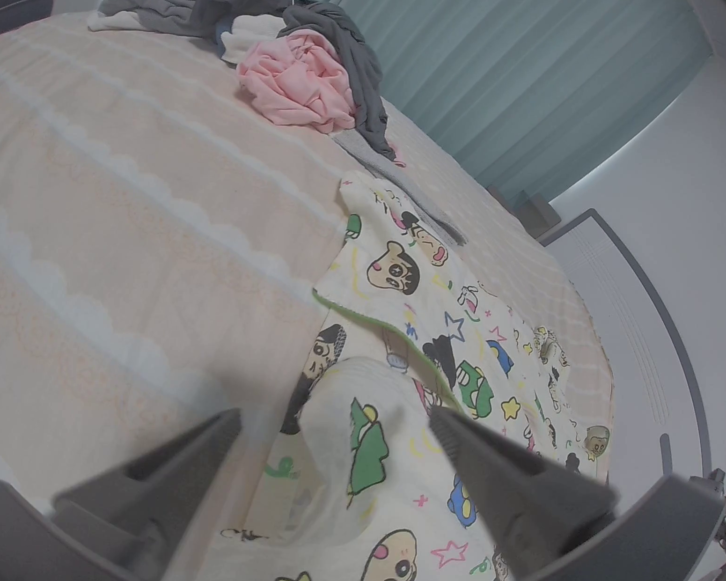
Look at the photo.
Input: which of the spot at 169,411 and the spot at 220,258 does the camera see from farther away
Output: Of the spot at 169,411 and the spot at 220,258, the more distant from the viewpoint is the spot at 220,258.
Input: the depth at the spot at 305,194? Roughly is fine.
Output: Measured from the camera, the spot at 305,194 is 0.19 metres away.
Input: Please determine how far apart the spot at 361,341 and the spot at 305,194 are. Roughly is fine.
Output: The distance of the spot at 361,341 from the spot at 305,194 is about 0.12 metres.
Input: Which is farther away in this picture, the spot at 320,336 or the spot at 276,473?
Output: Measured from the camera, the farther of the spot at 320,336 and the spot at 276,473 is the spot at 320,336.
Input: How far is the spot at 320,336 located from the spot at 321,264? Roughly is fine.
Output: A straight line from the spot at 320,336 to the spot at 321,264 would be 0.05 metres long.
Input: please estimate depth for the spot at 361,341
Roughly is fine.
Output: Relative to the camera, the spot at 361,341 sits at a depth of 0.15 metres.
Input: How far is the spot at 321,264 from me, looking through this camera? Roughly is fine.
Output: The distance from the camera to the spot at 321,264 is 0.16 metres.
